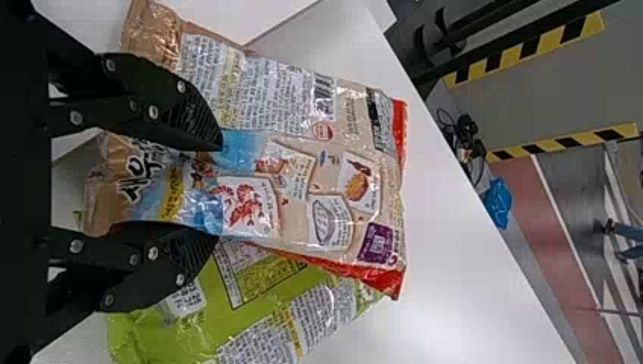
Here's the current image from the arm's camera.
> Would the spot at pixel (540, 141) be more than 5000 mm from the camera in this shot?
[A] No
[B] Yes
[A]
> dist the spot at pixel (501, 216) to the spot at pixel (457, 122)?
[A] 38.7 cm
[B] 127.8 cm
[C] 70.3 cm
[C]
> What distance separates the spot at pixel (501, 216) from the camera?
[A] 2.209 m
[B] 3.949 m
[A]
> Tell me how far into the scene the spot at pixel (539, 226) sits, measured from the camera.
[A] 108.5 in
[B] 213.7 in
[A]
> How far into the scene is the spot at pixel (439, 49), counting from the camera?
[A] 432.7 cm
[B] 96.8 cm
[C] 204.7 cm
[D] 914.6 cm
[C]
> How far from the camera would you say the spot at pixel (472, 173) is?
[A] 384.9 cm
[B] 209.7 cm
[B]
